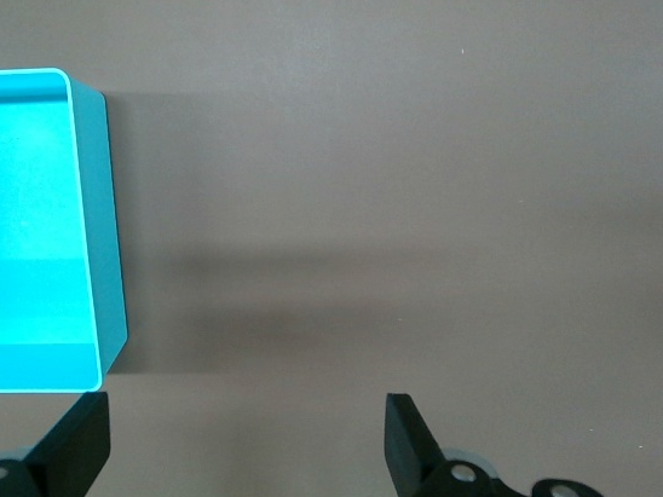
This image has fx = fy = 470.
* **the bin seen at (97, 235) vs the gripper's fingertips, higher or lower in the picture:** higher
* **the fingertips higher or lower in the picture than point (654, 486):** higher
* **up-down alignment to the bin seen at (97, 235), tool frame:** up by 24 millimetres
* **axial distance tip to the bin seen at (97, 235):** 328 millimetres
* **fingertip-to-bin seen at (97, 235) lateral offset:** left by 181 millimetres
